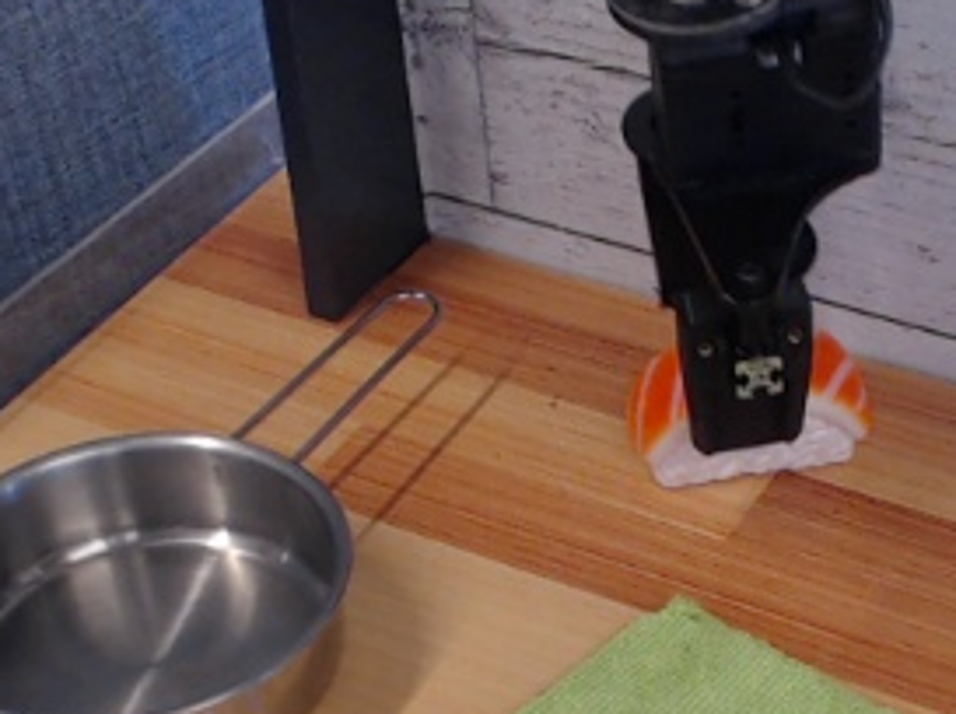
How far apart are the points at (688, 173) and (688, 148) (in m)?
0.007
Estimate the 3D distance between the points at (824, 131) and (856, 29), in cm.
2.5
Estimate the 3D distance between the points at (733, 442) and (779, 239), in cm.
6.4
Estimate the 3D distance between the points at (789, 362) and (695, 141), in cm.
5.2
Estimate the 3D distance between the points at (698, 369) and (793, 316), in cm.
2.4
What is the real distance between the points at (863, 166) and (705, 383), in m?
0.058
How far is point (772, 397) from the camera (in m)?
0.492
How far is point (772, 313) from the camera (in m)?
0.459
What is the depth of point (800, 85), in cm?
44.6
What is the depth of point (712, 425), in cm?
48.7
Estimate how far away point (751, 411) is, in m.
0.495
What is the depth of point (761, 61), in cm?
44.0
